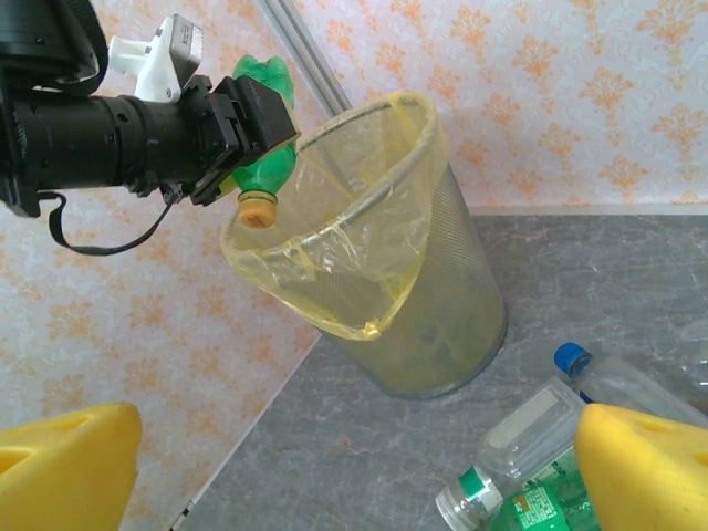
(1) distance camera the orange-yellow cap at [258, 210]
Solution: 34.2 cm
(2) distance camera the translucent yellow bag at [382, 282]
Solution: 38.3 cm
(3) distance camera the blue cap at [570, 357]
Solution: 42.4 cm
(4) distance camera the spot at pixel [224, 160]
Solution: 30.8 cm
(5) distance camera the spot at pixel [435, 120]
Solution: 39.4 cm
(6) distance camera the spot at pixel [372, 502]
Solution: 46.8 cm
